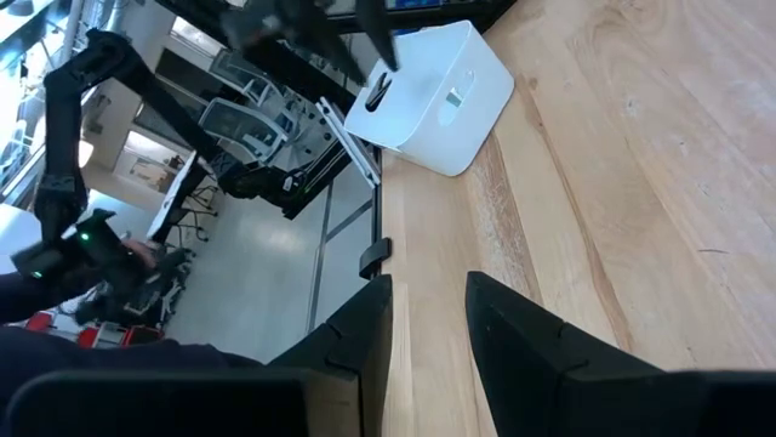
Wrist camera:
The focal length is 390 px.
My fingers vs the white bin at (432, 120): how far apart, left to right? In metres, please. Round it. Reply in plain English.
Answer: The horizontal offset in the image from the tool tip to the white bin is 0.03 m to the right.
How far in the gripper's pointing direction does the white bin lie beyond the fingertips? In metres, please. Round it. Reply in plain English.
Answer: Along where the gripper points, the separation between its tips and the white bin is 0.29 m.
